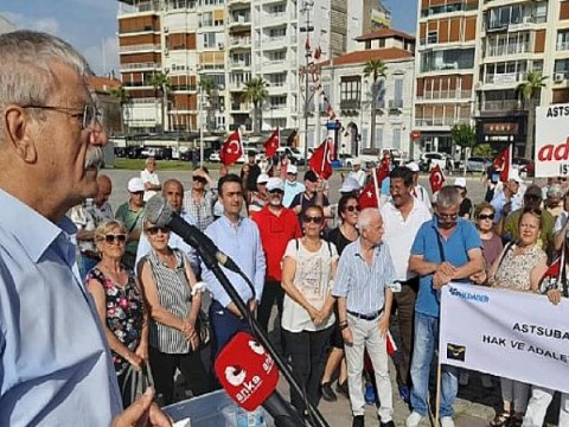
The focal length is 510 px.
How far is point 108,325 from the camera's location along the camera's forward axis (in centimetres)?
350

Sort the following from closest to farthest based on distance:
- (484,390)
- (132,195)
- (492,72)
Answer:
(484,390), (132,195), (492,72)

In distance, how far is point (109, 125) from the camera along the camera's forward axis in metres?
1.49

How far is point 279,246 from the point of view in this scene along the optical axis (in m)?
5.30

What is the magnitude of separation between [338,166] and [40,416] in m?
36.5

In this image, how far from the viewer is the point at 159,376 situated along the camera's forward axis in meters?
4.11

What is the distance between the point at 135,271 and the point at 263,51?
2467 inches

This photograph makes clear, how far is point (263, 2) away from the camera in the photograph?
6219 cm

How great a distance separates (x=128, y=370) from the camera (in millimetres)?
3541

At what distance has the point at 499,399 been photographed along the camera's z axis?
15.7 ft

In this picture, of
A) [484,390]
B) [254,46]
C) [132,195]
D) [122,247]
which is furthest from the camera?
[254,46]

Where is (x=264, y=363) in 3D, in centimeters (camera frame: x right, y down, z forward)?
(-7, 57, 194)

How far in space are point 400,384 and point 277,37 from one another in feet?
202

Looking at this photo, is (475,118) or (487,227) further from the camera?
(475,118)

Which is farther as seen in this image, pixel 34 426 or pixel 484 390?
pixel 484 390

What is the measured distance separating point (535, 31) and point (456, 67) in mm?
7580

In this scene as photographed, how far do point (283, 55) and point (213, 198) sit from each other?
187ft

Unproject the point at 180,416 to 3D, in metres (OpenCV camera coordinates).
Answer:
(-0.48, 0.94, 2.36)

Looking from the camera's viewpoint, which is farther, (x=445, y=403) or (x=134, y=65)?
(x=134, y=65)

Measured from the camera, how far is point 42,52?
125 cm

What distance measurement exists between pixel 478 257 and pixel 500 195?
19.0ft

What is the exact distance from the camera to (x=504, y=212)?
331 inches

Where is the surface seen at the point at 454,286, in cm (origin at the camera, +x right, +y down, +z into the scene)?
(141, 60, 420)
